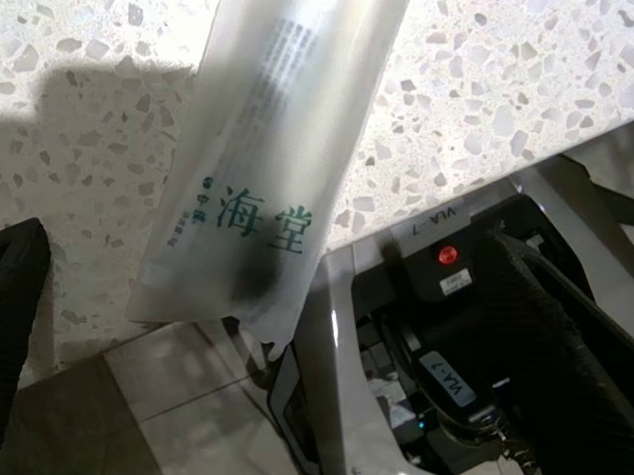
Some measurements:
depth to the translucent sachet near [281, 139] = 0.114 meters
depth to point [177, 268] = 0.120 meters
depth to point [250, 157] = 0.115 meters
depth to point [152, 170] = 0.124 meters
depth to point [527, 2] = 0.138 meters
depth to point [449, 127] = 0.139 meters
